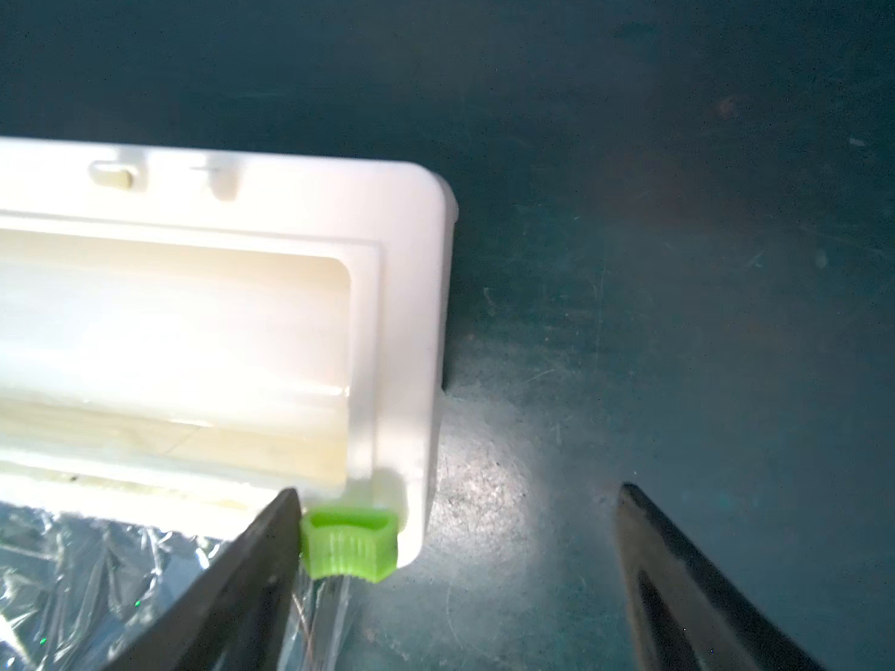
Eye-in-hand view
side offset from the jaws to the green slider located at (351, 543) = left 2.3 cm
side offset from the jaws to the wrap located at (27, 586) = left 20.6 cm
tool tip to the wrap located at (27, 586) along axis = 5.4 cm
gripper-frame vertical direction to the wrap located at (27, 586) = down
